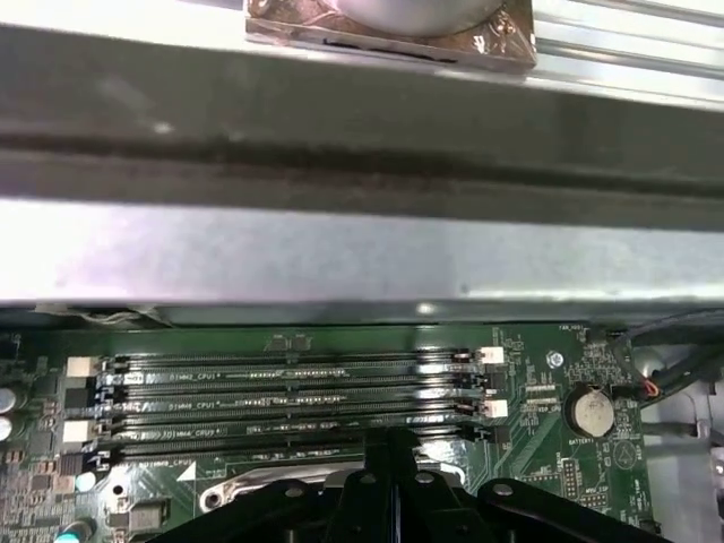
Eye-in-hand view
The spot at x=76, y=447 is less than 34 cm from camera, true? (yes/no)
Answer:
Yes
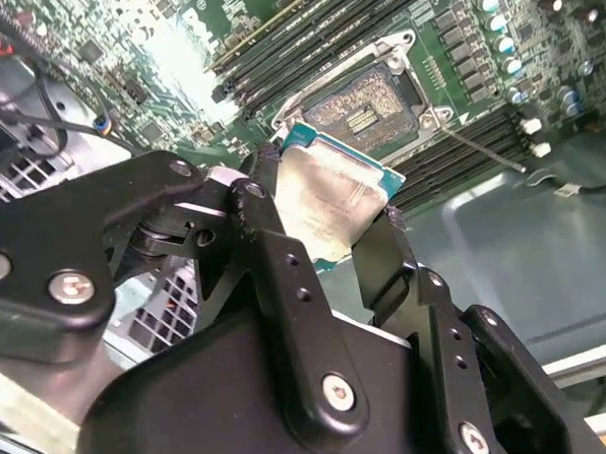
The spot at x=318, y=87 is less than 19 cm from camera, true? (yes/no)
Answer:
No
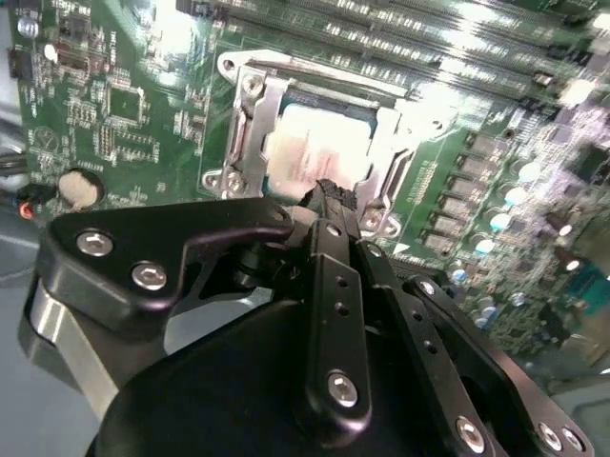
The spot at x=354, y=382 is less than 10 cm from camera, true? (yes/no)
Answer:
Yes
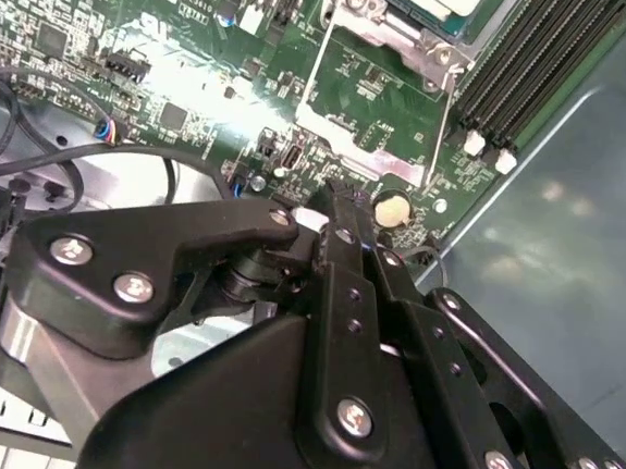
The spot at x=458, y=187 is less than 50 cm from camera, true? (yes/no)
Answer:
Yes
